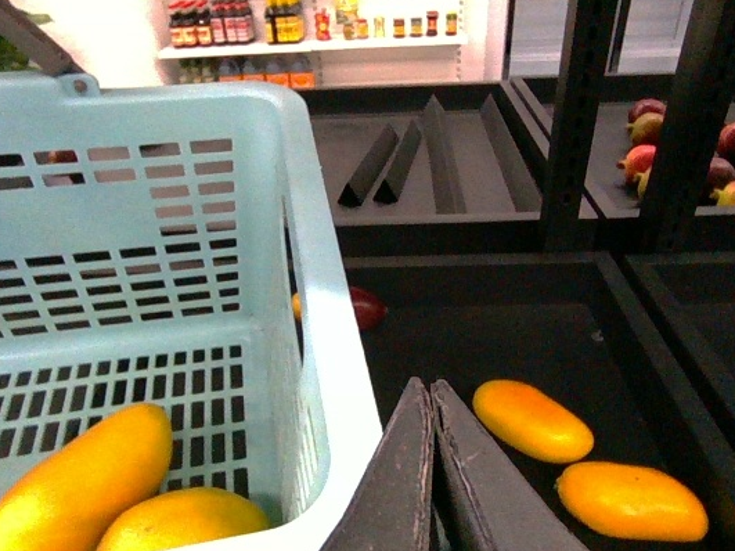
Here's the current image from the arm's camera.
**Find a mango and give the pixel.**
<71, 492>

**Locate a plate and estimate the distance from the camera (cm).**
Not in this picture

**Checking: how far is point <259, 454> from my camera right now? Round it.**
36 centimeters

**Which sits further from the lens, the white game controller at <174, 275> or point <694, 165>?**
White game controller not found

